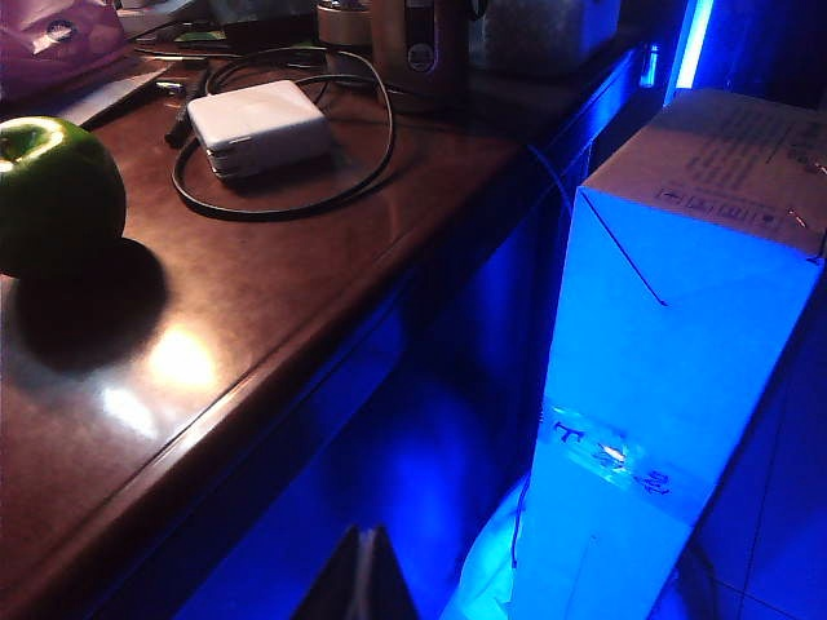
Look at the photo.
Does the claw lie to the right of the apple here?
Answer:
Yes
left or right: which way does the apple go to reach the tall cardboard box near x=685, y=375?
Answer:
Right
Is the tall cardboard box near x=685, y=375 located up or down from the apple, as seen in the picture?
Answer:
Down
